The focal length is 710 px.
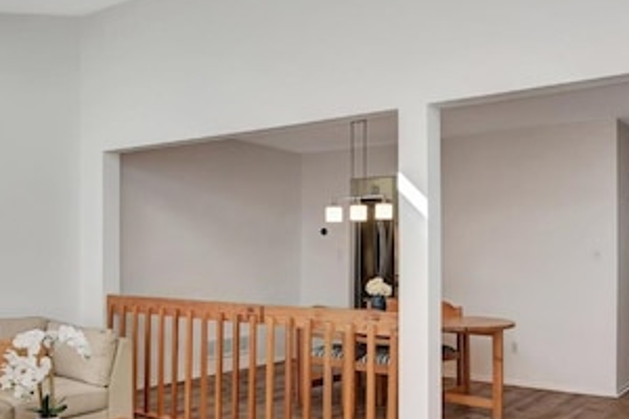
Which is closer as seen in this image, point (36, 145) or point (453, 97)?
point (453, 97)

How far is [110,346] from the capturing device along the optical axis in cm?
477

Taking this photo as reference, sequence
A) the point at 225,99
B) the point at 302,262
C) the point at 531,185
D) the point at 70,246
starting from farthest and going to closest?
the point at 302,262, the point at 531,185, the point at 70,246, the point at 225,99

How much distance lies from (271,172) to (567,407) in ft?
12.8

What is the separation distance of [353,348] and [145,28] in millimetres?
2912

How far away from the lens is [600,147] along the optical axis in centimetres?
649

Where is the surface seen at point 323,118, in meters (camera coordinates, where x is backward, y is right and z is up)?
(-4.33, 0.05, 0.54)

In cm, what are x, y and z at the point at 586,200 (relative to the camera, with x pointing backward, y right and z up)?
(-654, 242, 7)

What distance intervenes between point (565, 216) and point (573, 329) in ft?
3.39

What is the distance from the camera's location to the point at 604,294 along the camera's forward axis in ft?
20.9

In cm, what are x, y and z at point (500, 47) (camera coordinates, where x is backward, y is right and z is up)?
(-368, 92, 81)

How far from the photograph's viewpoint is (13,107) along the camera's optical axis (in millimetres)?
5428

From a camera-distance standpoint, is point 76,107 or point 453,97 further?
point 76,107

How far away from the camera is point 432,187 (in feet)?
12.8

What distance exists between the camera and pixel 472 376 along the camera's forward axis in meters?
7.05

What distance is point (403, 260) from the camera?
3957mm

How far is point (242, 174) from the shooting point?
7585 mm

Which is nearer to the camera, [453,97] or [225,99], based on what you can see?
[453,97]

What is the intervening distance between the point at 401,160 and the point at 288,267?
4.37 metres

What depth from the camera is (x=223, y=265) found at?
7.31m

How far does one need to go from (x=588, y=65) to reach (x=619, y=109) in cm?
290

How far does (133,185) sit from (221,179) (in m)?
1.19

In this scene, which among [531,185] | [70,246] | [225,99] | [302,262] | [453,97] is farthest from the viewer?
[302,262]
